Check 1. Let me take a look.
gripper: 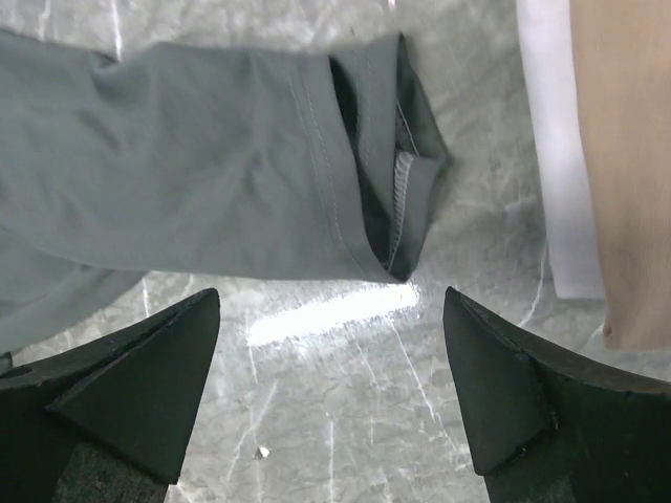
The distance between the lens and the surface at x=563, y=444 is 7 cm.
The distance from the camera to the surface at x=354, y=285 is 22 cm.
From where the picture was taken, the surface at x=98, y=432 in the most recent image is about 8 cm away.
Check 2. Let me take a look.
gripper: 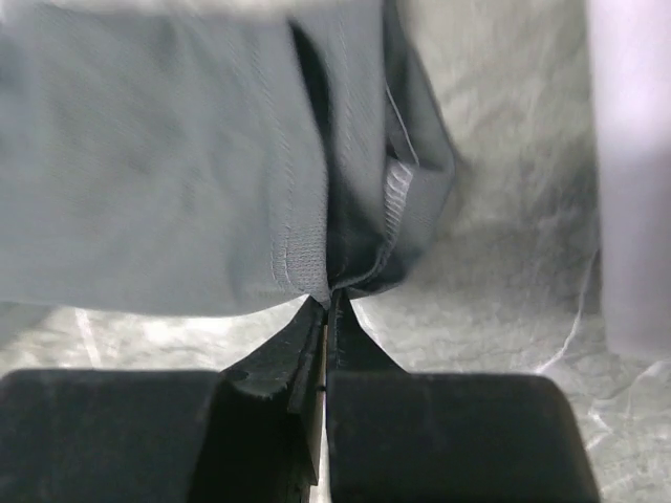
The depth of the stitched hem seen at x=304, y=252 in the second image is 15 cm.
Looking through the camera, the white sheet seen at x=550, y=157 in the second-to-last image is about 15 cm away.
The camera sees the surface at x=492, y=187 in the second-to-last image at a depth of 18 cm.
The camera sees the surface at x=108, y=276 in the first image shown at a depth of 27 cm.
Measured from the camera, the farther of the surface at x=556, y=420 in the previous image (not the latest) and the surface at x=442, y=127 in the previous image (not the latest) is the surface at x=442, y=127 in the previous image (not the latest).
